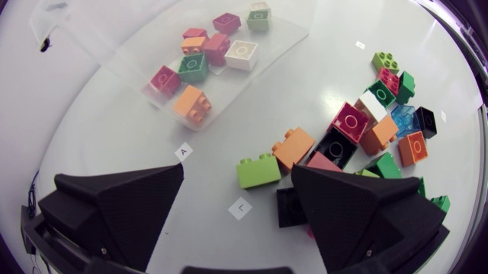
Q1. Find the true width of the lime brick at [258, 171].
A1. 2.0 centimetres

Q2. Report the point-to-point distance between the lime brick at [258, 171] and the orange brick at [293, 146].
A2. 3.4 centimetres

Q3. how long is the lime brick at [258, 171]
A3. 3.2 centimetres

